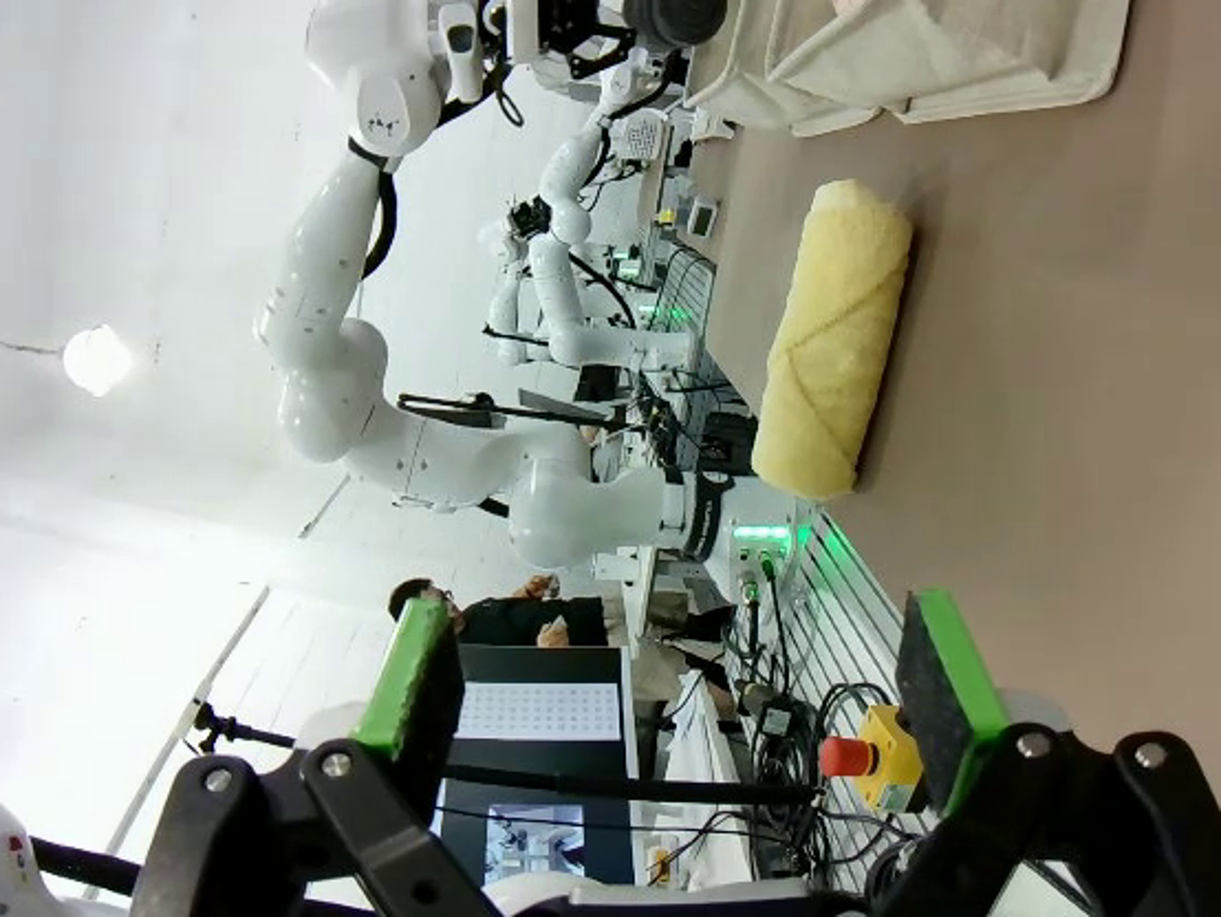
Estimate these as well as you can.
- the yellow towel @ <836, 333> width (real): 81mm.
